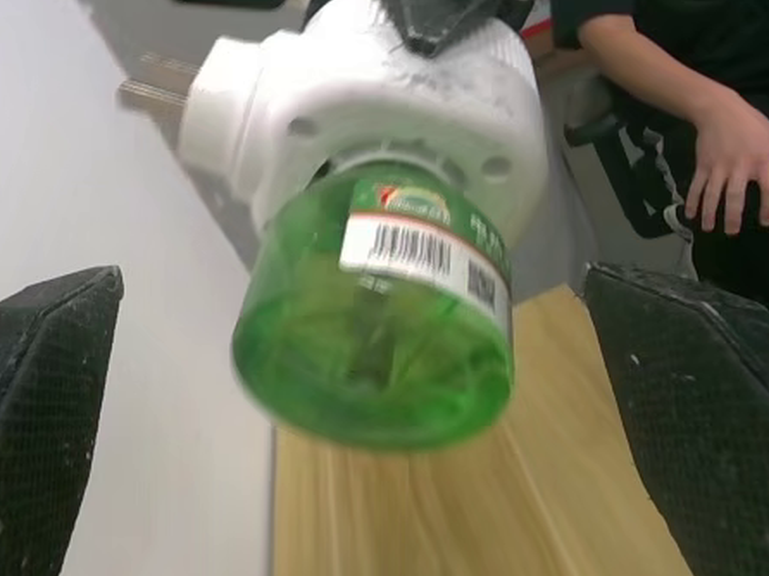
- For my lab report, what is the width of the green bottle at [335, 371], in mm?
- approx. 42 mm
